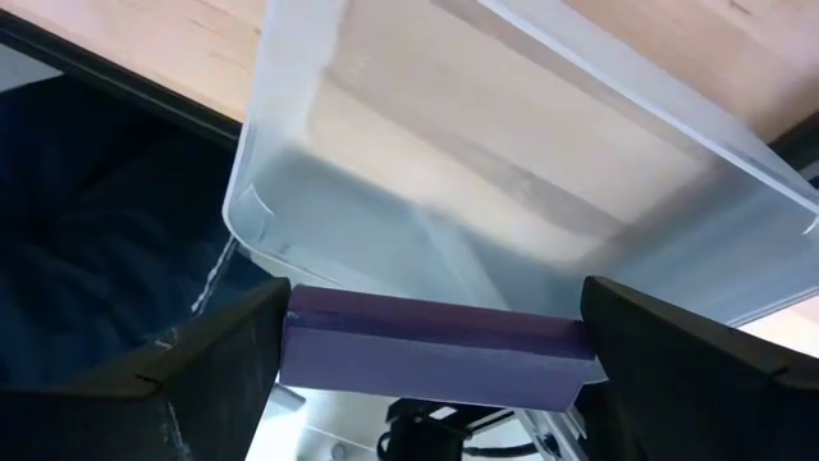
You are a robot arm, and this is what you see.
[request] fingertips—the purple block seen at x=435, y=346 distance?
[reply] 1.6 cm
